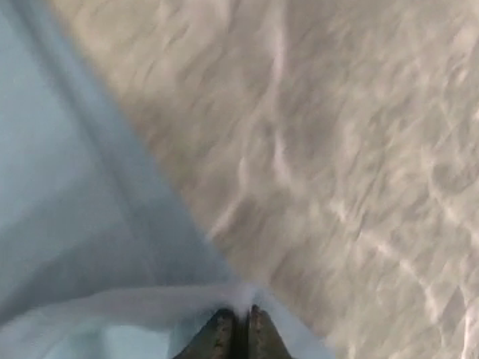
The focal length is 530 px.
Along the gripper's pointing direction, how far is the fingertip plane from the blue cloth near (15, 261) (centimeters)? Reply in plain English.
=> Projected onto the approach axis, the distance from the fingertips to the blue cloth near (15, 261) comes to 2.9 centimeters.
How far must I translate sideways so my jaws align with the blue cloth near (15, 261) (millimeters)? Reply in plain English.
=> Taken left-right from the claw, the blue cloth near (15, 261) is located 77 millimeters left.
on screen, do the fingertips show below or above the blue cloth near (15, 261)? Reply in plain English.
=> The fingertips appear below the blue cloth near (15, 261) in the frame.
